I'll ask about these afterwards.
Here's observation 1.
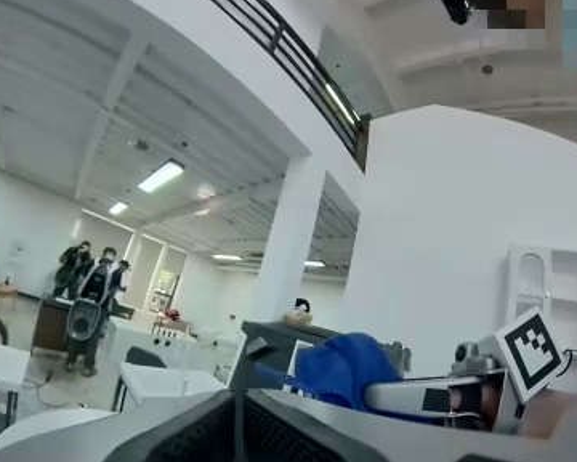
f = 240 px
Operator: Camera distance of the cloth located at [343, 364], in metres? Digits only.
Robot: 0.21
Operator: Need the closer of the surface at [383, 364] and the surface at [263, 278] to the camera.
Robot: surface at [383, 364]
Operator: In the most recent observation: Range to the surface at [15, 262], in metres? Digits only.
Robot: 2.83
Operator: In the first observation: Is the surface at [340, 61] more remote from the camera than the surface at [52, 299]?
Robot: Yep.
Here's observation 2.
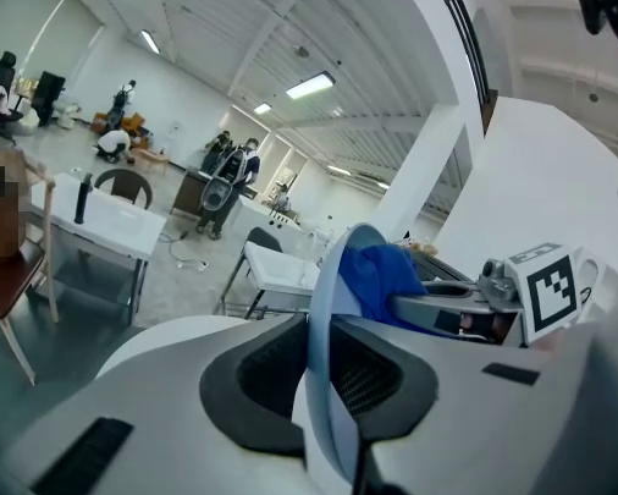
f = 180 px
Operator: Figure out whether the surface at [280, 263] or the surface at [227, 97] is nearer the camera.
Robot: surface at [280, 263]
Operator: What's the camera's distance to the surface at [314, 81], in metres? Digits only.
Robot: 1.70
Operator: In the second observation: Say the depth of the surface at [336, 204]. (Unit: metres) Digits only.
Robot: 4.76
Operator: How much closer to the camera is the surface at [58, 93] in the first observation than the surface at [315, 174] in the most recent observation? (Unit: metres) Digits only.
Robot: 2.83
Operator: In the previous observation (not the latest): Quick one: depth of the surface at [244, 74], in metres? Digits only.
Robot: 1.46
